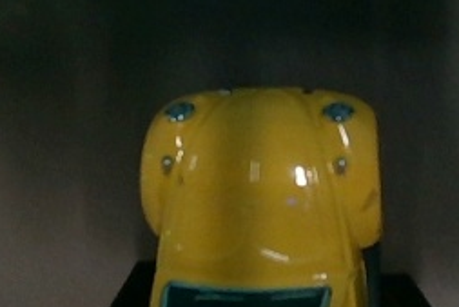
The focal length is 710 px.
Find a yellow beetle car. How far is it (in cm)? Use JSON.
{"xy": [262, 177], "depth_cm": 13.1}
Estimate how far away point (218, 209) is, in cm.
13.0
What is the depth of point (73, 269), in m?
0.164
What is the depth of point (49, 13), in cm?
16.3
